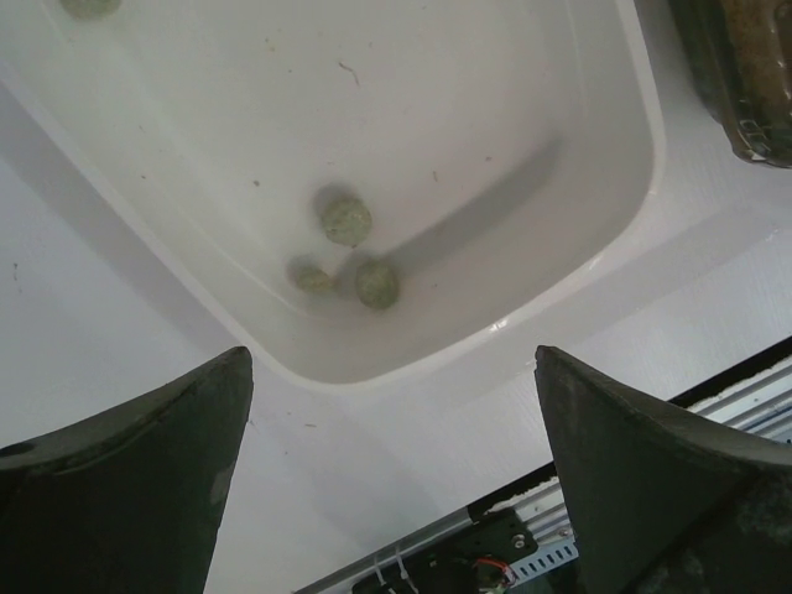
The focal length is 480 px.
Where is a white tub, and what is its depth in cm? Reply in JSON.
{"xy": [490, 126], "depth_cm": 32.7}
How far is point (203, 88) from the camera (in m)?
0.299
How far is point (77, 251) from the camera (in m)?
0.338
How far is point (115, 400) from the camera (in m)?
0.393
